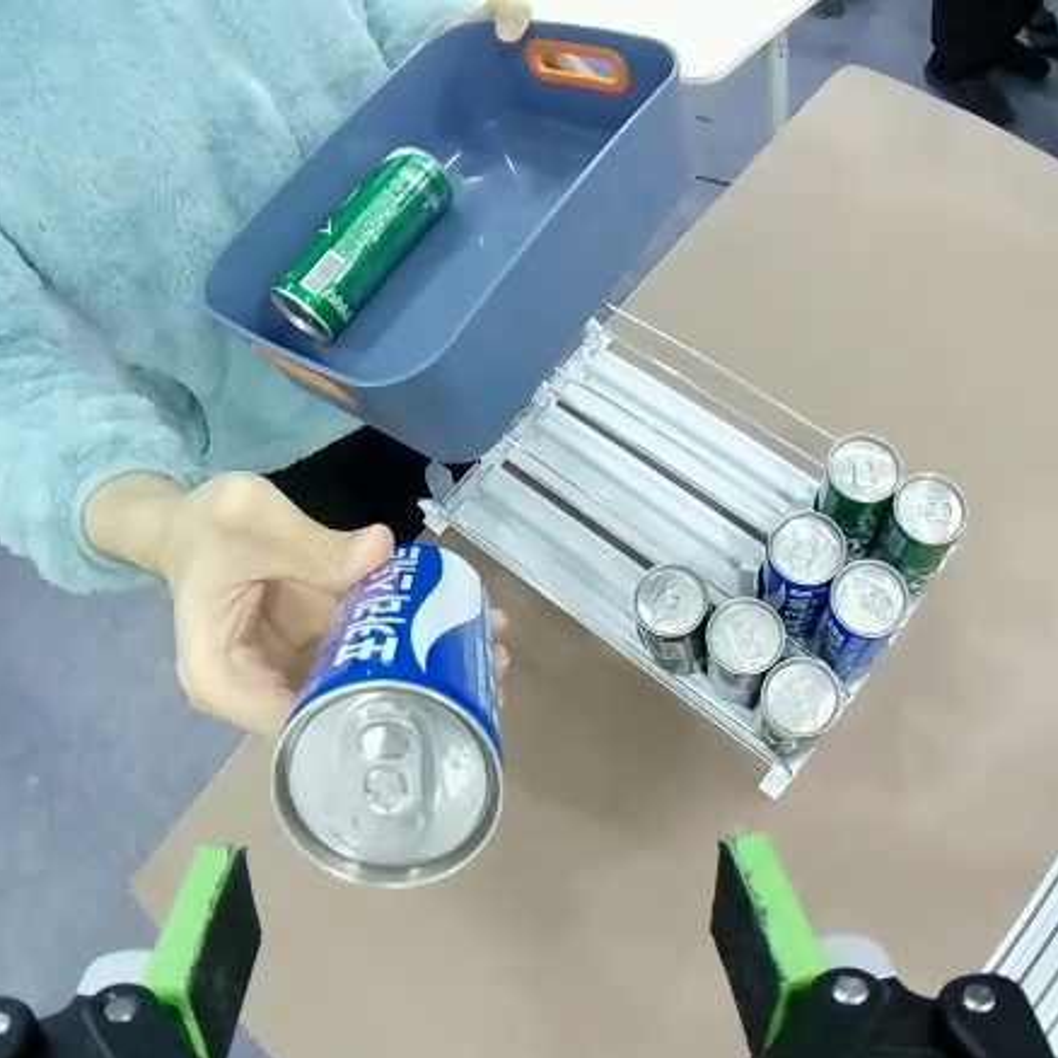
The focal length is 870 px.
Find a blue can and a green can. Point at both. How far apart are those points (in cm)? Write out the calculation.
Blue can: at (807, 544), depth ≈ 54.0 cm
Green can: at (382, 218), depth ≈ 51.6 cm
Difference across the image ≈ 34.3 cm
Depth difference = 54.0 - 51.6 = 2.4 cm
Distance = sqrt(difference across the image^2 + depth difference^2) = sqrt(34.3^2 + 2.4^2) = 34.4 cm
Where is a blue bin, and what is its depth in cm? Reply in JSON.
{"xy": [486, 336], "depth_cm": 42.2}
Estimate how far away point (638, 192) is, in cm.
46.9
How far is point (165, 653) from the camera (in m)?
1.81
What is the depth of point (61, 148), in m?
0.46
